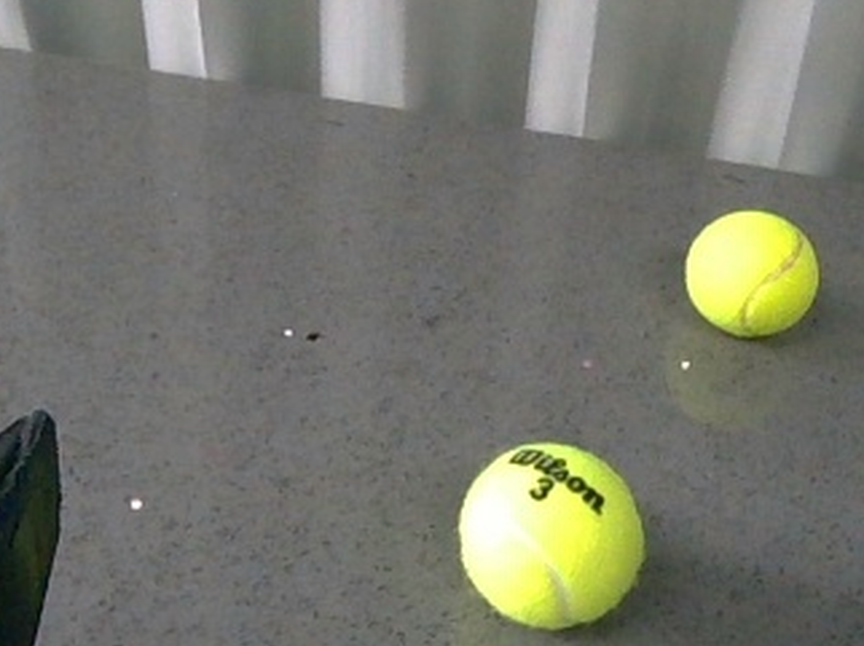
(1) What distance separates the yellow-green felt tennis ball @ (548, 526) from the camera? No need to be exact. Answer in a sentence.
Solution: Relative to the camera, the yellow-green felt tennis ball @ (548, 526) sits at a depth of 15 inches.
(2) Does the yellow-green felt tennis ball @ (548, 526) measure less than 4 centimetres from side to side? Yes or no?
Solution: no
